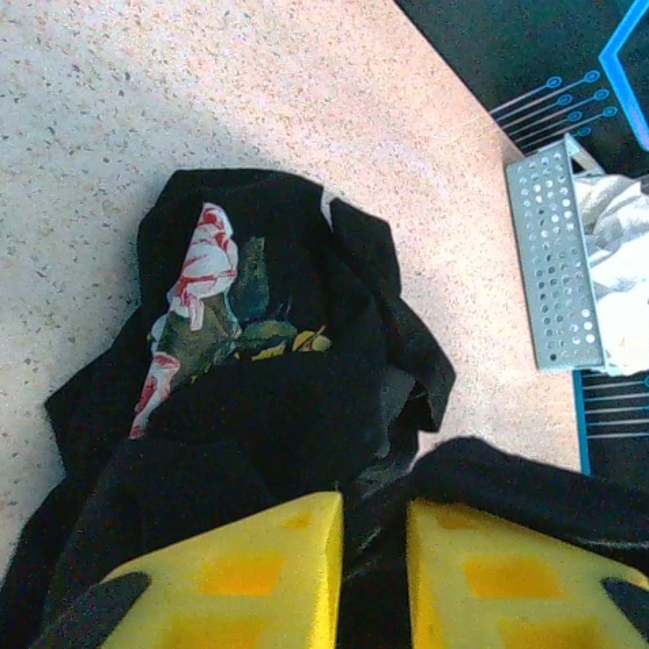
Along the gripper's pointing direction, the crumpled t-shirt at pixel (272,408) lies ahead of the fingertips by 11 cm.
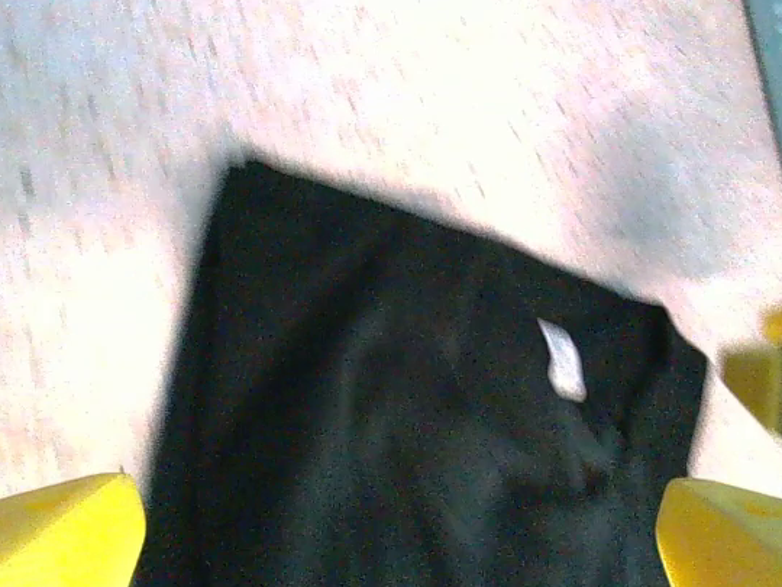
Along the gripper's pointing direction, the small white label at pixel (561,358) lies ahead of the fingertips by 14 cm.
